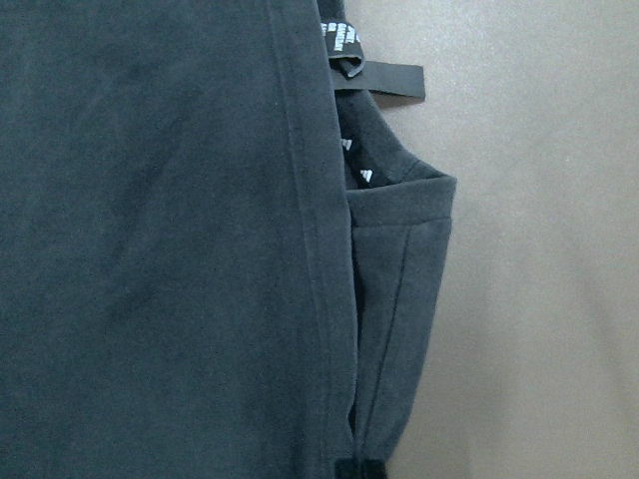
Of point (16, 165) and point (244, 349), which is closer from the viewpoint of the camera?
point (244, 349)

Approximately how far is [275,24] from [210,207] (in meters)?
0.09

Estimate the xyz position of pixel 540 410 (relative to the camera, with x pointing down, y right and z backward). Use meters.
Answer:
(0.066, 0.084, -0.177)

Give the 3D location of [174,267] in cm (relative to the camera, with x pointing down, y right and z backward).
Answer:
(1.2, -6.1, -19.2)

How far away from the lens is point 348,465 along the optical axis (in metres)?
0.17

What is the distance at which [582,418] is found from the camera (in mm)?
175

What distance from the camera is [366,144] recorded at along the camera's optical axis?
0.650 ft

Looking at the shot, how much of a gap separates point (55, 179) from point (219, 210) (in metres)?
0.08

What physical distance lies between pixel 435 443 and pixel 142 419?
114 millimetres

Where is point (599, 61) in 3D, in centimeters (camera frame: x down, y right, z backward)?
(-7.8, 12.3, -20.3)

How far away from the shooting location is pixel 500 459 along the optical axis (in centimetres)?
17.4

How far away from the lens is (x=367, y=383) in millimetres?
172

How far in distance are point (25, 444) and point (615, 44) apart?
299 mm

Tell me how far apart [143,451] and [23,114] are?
160 millimetres

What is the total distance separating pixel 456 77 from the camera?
207 millimetres

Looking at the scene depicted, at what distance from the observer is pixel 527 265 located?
18.8 centimetres

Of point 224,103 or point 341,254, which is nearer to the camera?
point 341,254

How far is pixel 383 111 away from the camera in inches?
8.11

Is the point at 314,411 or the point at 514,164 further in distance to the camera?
the point at 514,164

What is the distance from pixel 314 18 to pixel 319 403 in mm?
164

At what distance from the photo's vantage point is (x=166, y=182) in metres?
0.20
